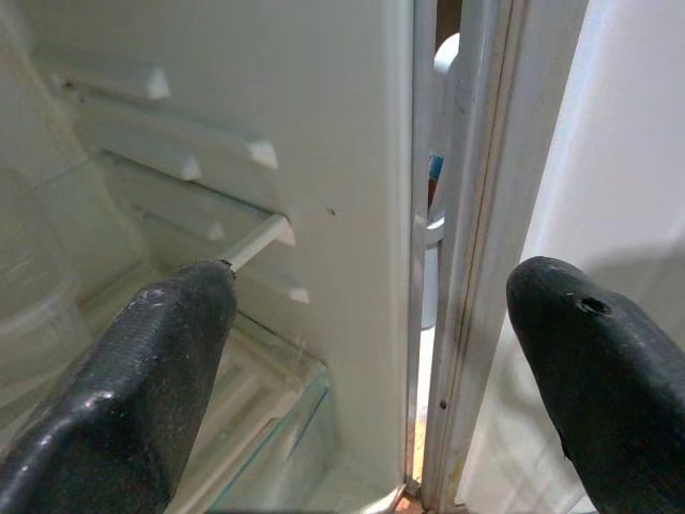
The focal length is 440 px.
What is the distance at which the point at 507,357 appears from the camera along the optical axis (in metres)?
0.278

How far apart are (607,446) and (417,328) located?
24.9 centimetres

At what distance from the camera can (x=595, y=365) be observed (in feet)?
0.223

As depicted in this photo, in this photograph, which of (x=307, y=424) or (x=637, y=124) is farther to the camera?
(x=307, y=424)

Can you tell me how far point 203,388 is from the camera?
0.269 feet

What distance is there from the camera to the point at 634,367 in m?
0.061

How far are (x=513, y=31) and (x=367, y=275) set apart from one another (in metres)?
0.171

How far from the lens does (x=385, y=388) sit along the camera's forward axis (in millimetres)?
383

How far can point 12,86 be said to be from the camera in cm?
34.4

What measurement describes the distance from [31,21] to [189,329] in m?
0.364

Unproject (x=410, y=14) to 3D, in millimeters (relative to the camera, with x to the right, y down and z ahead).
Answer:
(24, -95, 166)

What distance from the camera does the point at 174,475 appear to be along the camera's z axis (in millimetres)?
72

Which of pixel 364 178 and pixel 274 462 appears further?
pixel 274 462

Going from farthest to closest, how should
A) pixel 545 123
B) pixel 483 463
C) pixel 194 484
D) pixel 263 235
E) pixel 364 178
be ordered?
pixel 483 463, pixel 194 484, pixel 263 235, pixel 364 178, pixel 545 123

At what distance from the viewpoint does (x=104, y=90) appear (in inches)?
12.37

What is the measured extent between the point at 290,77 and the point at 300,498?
0.505 meters

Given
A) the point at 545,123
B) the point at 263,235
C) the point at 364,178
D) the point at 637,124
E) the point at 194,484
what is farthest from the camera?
the point at 194,484

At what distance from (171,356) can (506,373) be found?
26.7 centimetres

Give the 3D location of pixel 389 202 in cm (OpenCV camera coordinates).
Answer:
(2.2, -3.0, 23.4)

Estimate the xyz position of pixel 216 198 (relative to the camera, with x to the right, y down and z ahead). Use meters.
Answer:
(-0.099, -0.045, 0.324)

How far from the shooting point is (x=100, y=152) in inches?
15.19

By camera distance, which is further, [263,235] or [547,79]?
[263,235]

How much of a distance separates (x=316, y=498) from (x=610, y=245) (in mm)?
495
